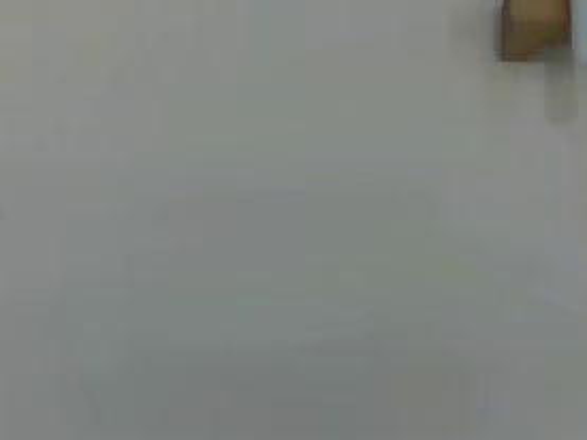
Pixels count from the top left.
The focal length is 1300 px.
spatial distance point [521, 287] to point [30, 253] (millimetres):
202
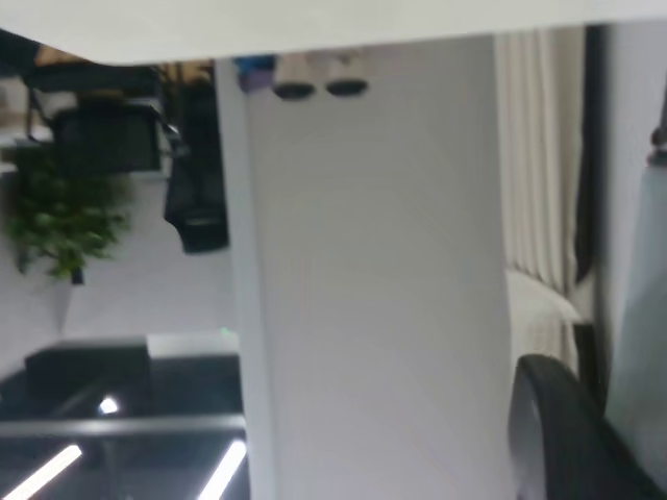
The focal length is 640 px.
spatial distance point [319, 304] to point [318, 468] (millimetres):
449
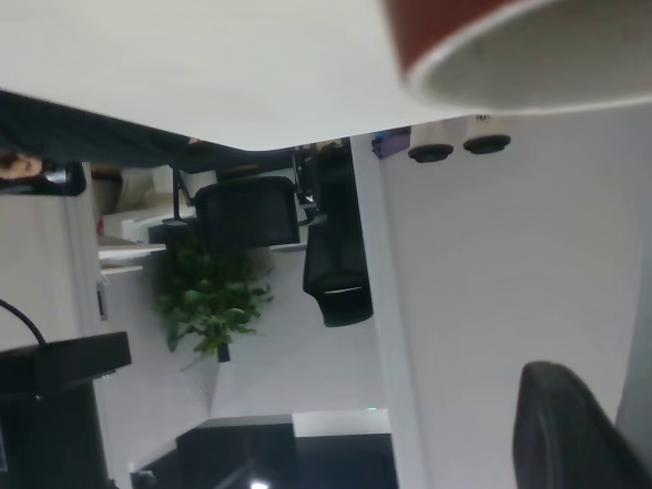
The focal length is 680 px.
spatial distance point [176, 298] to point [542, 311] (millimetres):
4839
